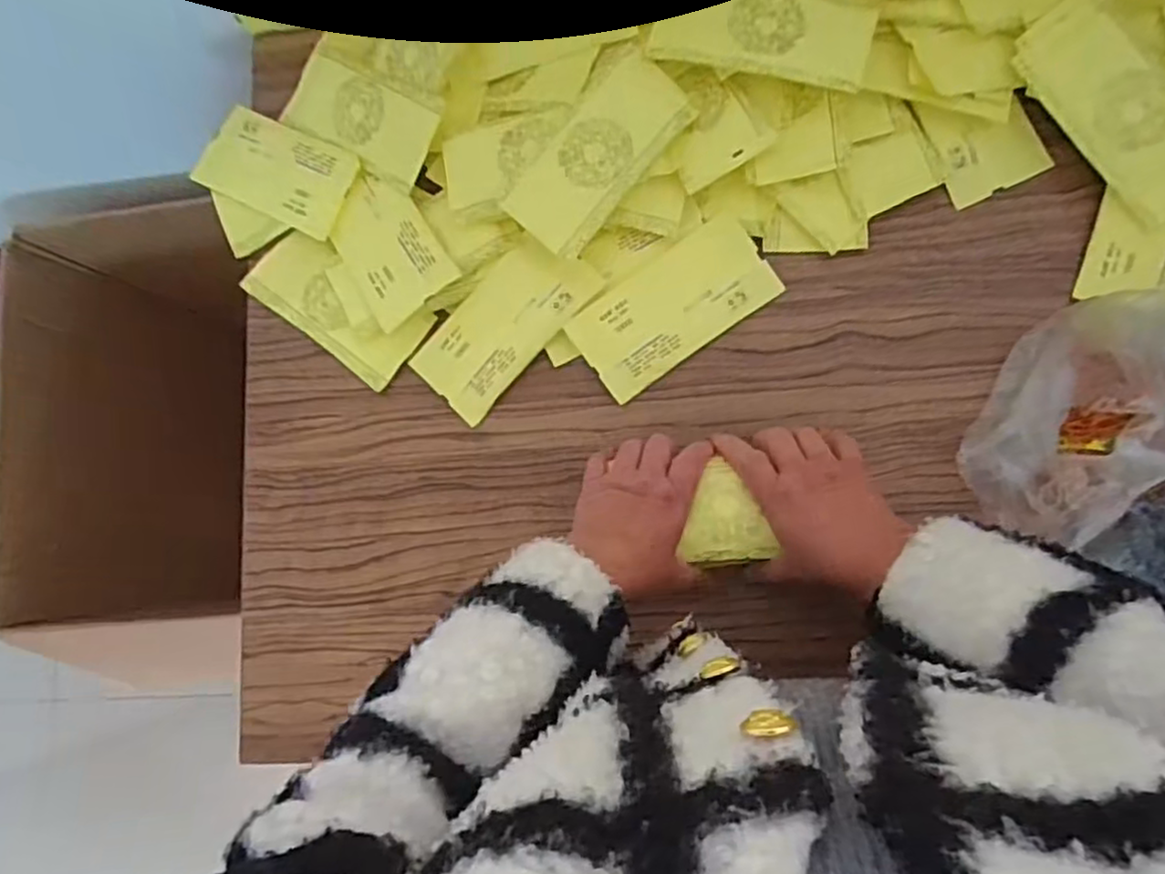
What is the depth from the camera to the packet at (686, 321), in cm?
60.3
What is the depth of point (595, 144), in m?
0.58
